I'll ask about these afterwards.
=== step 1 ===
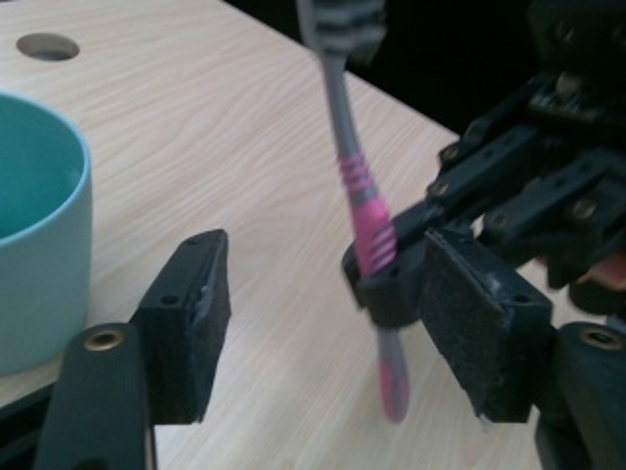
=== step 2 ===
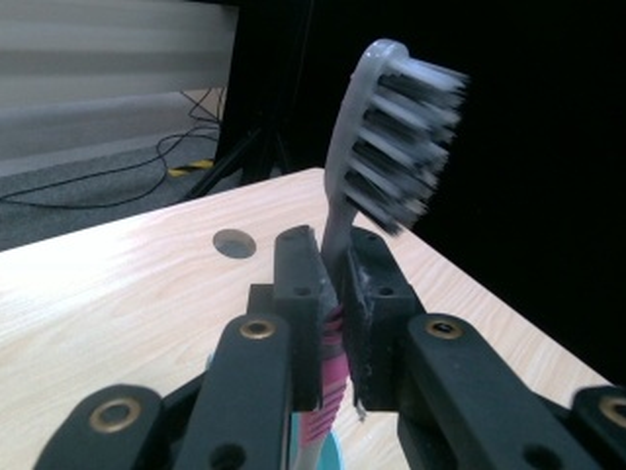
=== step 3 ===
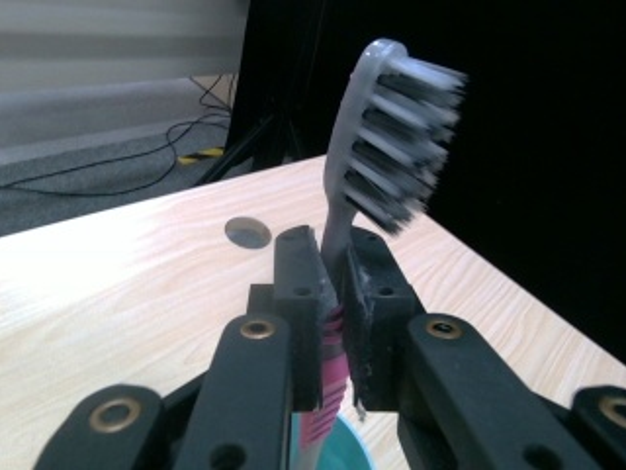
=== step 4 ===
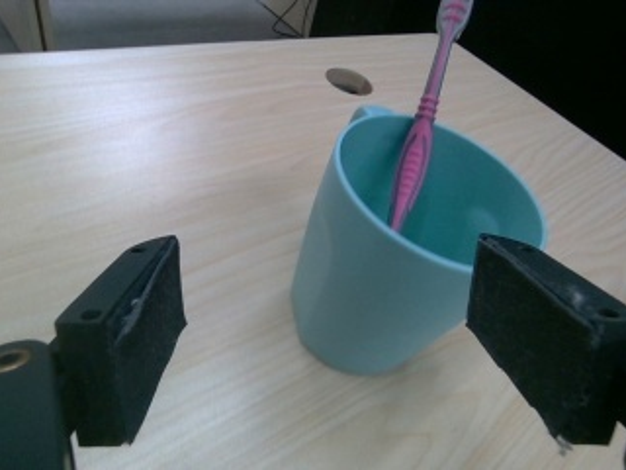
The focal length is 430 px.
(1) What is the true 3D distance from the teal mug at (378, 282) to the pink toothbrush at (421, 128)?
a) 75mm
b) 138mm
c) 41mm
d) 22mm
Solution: a)
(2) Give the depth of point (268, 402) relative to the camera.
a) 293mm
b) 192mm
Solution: b)
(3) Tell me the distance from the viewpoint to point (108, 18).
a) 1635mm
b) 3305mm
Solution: a)
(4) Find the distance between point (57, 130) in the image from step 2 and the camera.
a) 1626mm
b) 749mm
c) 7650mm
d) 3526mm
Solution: a)
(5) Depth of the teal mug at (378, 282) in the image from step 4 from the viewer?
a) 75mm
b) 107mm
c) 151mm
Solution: c)
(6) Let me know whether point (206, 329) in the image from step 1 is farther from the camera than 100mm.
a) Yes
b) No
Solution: b)
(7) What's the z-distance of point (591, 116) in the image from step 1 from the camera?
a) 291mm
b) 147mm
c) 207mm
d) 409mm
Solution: b)
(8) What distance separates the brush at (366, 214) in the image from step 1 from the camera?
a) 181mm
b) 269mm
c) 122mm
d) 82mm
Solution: c)
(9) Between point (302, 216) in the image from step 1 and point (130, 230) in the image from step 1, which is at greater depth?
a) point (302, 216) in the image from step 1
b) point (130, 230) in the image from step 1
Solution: a)
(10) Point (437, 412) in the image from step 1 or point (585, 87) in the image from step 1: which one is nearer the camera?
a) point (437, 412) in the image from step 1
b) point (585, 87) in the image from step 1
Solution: b)
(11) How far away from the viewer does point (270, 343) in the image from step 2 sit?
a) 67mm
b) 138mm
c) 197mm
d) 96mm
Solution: a)
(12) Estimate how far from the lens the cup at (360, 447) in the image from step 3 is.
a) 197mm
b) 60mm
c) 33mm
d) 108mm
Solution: a)
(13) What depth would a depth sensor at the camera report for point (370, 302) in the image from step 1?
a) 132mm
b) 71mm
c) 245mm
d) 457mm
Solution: a)
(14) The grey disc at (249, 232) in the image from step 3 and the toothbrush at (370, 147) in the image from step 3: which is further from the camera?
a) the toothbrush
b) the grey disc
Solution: b)
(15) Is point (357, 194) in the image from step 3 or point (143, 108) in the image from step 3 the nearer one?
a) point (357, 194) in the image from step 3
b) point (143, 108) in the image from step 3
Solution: a)
